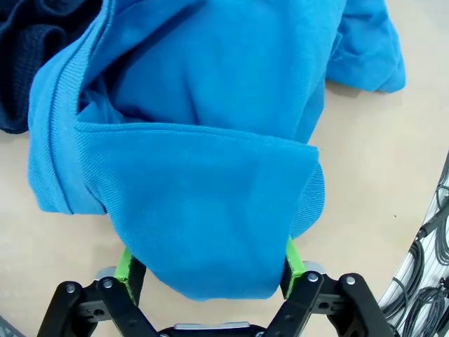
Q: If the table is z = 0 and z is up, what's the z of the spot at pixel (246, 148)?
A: around 0.087m
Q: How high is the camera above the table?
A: around 0.186m
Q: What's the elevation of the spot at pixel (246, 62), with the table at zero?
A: around 0.078m
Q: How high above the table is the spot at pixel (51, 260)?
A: around 0.000m
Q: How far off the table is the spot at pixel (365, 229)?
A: around 0.000m
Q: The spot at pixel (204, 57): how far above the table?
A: around 0.072m
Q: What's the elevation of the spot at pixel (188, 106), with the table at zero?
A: around 0.066m
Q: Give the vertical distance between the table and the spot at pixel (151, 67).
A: around 0.064m
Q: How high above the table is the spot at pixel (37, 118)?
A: around 0.088m
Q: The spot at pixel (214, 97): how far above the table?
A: around 0.073m
